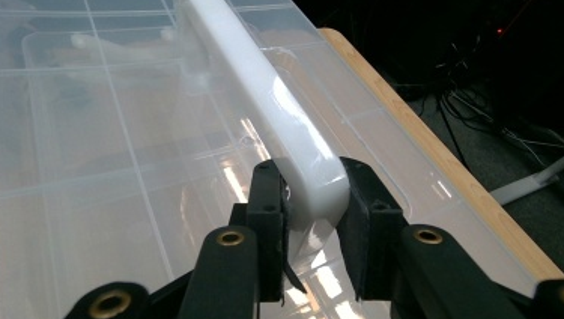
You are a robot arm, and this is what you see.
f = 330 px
**Question:** Guess how far point (355, 223) is from the lens.
A. 18 cm
B. 40 cm
C. 8 cm
D. 4 cm
**Answer:** C

**Question:** Quick one: point (439, 100) nearer the lens than point (551, 250)?
A. No
B. Yes
**Answer:** A

**Question:** Say which is more distant from the camera: point (528, 182) or point (390, 265).
A. point (528, 182)
B. point (390, 265)
**Answer:** A

**Question:** Distance from point (390, 265) to point (528, 182)?
A. 169 cm
B. 79 cm
C. 17 cm
D. 37 cm
**Answer:** A

**Question:** Give the depth of point (342, 5) relative to the camera.
A. 141 cm
B. 90 cm
**Answer:** A

**Question:** Give the 3D distance separating point (355, 223) and point (342, 5).
A. 151 cm
B. 292 cm
C. 564 cm
**Answer:** A

